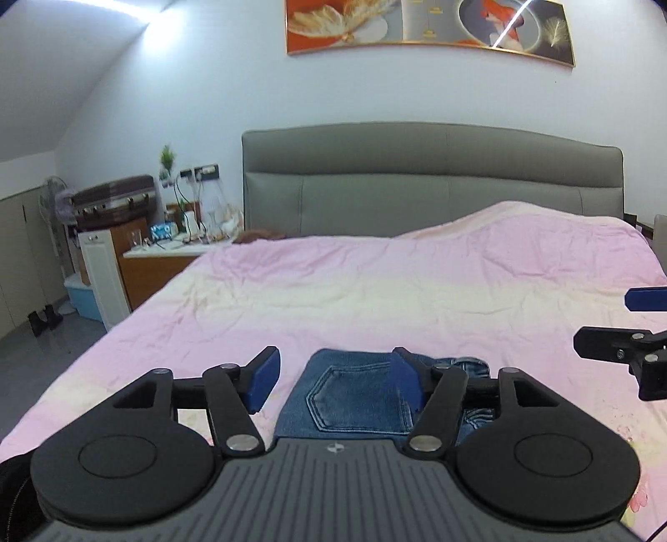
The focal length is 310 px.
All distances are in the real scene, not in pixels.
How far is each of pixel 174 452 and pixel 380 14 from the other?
5.807 ft

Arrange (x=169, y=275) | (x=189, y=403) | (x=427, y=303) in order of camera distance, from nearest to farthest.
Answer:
(x=189, y=403)
(x=427, y=303)
(x=169, y=275)

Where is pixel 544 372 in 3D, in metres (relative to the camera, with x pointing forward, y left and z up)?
(0.439, -0.365, -0.167)

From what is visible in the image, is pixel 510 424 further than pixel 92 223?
No

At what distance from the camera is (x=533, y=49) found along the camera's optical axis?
2.979 feet

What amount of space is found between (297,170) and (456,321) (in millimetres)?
1126

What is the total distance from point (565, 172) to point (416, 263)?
0.912 meters

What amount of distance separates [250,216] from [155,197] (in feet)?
2.839

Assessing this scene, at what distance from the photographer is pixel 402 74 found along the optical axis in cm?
129.2

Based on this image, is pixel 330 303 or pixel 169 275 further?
pixel 169 275

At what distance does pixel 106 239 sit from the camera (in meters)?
1.500

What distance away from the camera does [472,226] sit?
1010 millimetres

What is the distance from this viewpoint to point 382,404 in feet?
1.290

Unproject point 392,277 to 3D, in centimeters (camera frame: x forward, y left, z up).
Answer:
(82.2, -14.8, 0.0)

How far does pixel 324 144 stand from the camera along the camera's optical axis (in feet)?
4.521

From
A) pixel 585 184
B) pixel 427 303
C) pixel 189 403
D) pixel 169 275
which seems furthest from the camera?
pixel 169 275

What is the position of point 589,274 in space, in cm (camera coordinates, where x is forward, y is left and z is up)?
(68.3, -73.5, 0.8)

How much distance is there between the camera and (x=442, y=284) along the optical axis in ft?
2.498

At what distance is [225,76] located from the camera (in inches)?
57.90

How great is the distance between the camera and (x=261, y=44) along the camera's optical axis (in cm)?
136.5

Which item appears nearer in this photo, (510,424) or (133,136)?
(510,424)

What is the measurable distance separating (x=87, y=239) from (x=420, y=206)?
2.037m

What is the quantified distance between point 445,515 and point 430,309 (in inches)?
25.80
